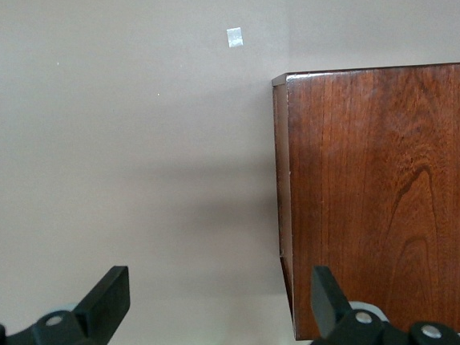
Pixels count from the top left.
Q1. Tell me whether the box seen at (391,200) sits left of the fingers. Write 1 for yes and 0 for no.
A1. 0

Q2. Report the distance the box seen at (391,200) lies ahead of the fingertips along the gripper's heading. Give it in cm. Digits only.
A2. 20.4

